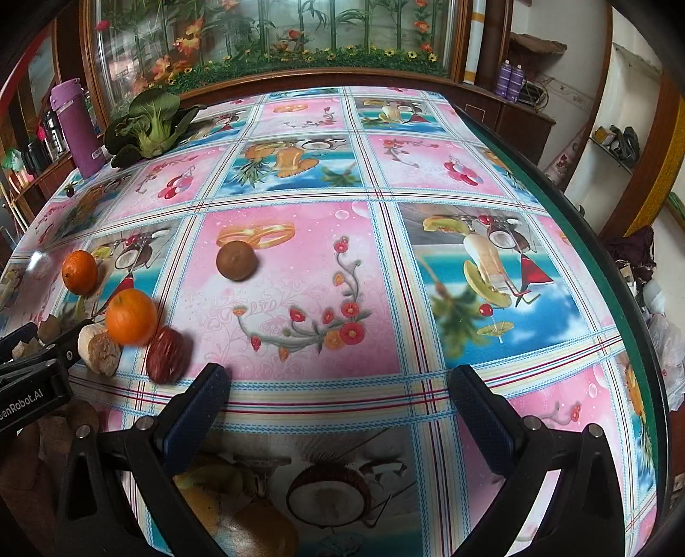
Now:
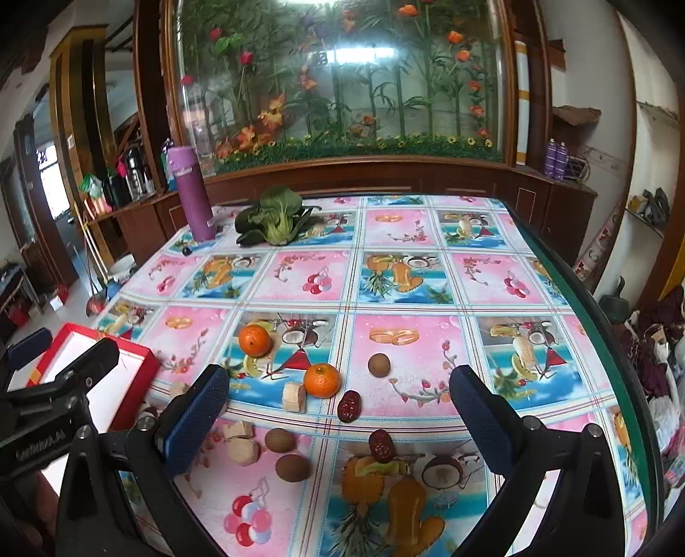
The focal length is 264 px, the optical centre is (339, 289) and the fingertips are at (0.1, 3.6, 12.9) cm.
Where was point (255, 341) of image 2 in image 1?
[72, 272]
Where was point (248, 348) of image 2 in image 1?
[67, 283]
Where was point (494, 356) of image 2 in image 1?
[431, 263]
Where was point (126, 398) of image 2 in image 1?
out of view
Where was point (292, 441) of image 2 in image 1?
[99, 422]
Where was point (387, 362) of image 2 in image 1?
[233, 276]
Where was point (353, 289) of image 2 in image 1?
[216, 183]
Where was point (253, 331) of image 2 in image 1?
[71, 259]
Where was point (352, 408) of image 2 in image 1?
[160, 359]
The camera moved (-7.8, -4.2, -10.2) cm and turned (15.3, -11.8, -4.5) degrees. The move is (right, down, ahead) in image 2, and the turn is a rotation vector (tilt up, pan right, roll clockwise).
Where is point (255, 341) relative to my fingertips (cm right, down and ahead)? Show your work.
In image 1: (72, 272)
Lens distortion: too large to triangulate
Estimated depth ~ 25.3 cm
Right of the camera ~ -8.4 cm
Down from the camera ~ 5.2 cm
From the fingertips = (right, down, depth) - fingertips = (-8.4, 5.2, 25.3) - (0.1, 3.6, 12.9) = (-8.5, 1.6, 12.4) cm
Is that point where the fingertips would close? no
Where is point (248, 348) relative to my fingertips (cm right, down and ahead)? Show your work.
In image 1: (67, 283)
Lens distortion: too large to triangulate
Estimated depth ~ 25.3 cm
Right of the camera ~ -9.3 cm
Down from the camera ~ 6.0 cm
From the fingertips = (right, down, depth) - fingertips = (-9.3, 6.0, 25.3) - (0.1, 3.6, 12.9) = (-9.4, 2.4, 12.4) cm
Is that point where the fingertips would close? no
